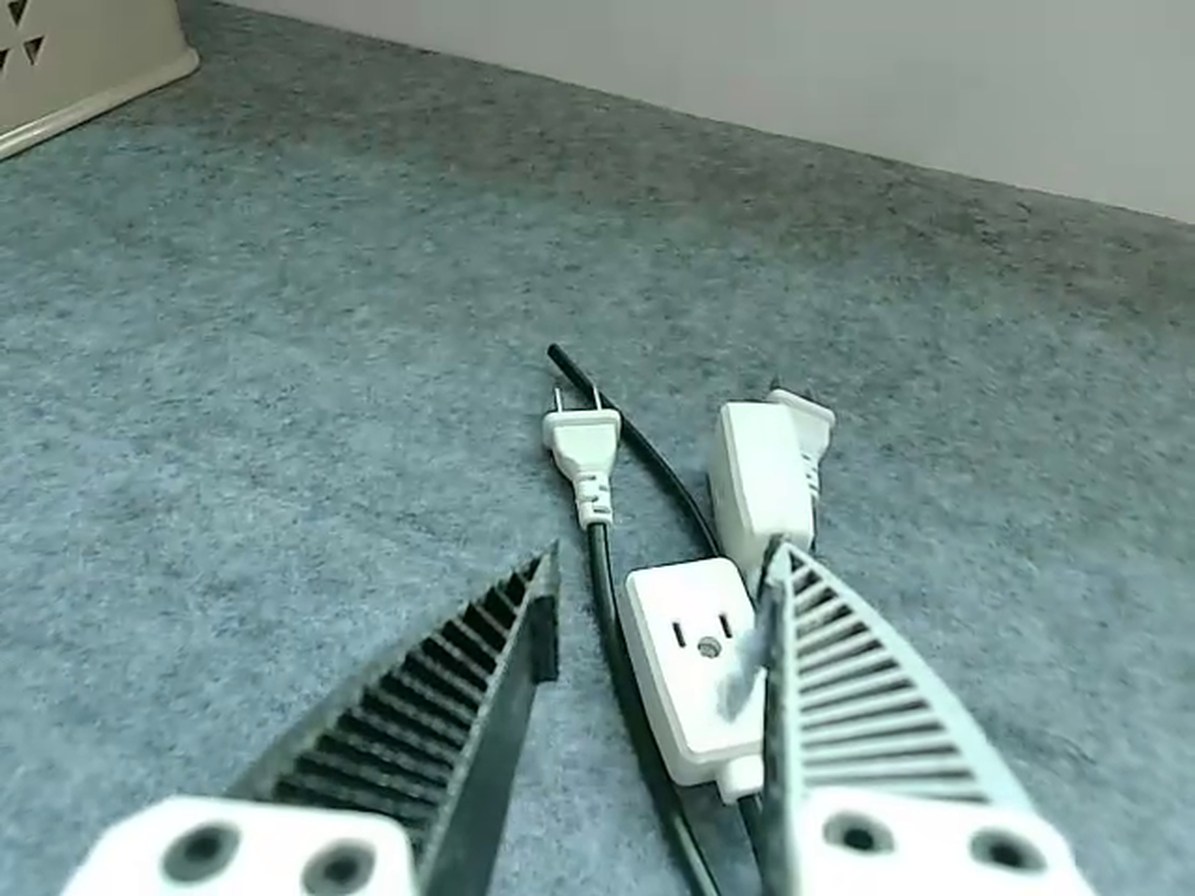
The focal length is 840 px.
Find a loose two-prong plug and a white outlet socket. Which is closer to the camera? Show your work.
Loose two-prong plug: pixel (583, 448), depth ≈ 23.9 cm
White outlet socket: pixel (691, 663), depth ≈ 18.3 cm
Comparison: 18.3 < 23.9
Closer: white outlet socket
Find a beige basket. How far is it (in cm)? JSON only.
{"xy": [75, 66], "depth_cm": 35.4}
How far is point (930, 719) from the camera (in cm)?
9.2
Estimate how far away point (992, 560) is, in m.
0.241
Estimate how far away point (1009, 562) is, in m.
0.241
